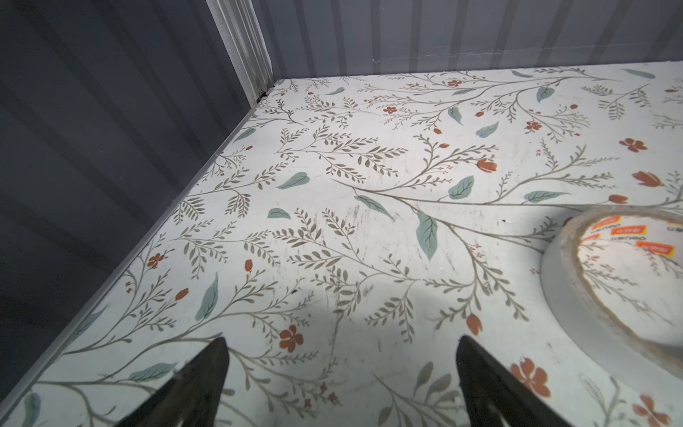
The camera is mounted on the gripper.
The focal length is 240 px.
Has the tape roll at (x=621, y=281) got more than 61 millimetres of space between it and the camera? Return a boolean.
=> True
Is pixel (x=208, y=310) or pixel (x=409, y=354) the nearer one?
=> Pretty sure it's pixel (x=409, y=354).
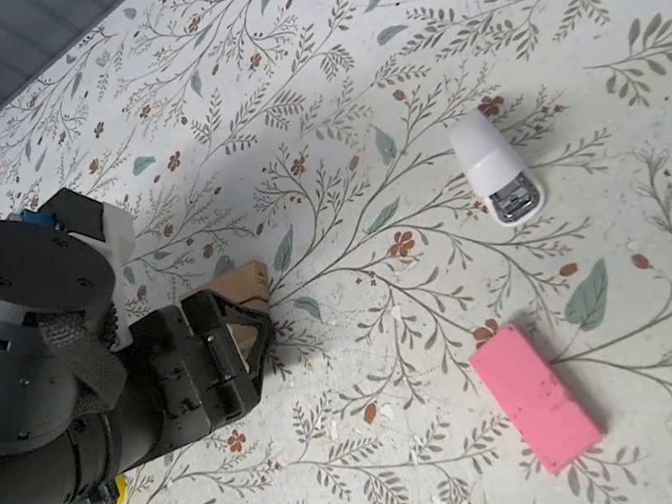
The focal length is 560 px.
Has pixel (x=167, y=325) got more than 100 millimetres of space between it and the camera? Return a boolean.
=> True
